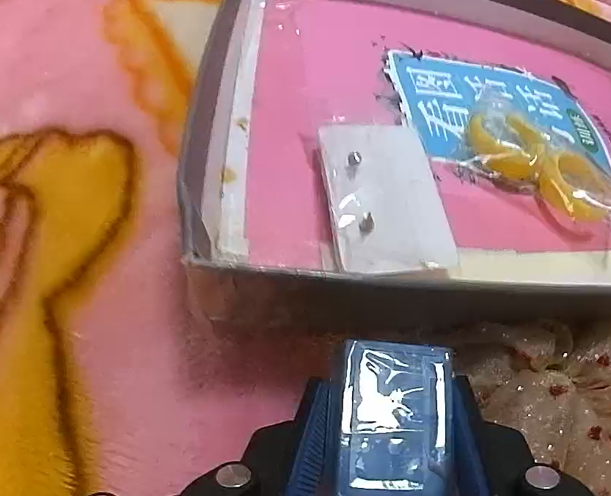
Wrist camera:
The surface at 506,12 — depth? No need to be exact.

26 centimetres.

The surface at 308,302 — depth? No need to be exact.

11 centimetres.

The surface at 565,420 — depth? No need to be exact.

10 centimetres.

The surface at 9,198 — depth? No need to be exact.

14 centimetres.

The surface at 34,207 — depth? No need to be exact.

14 centimetres.

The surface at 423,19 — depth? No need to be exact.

26 centimetres.

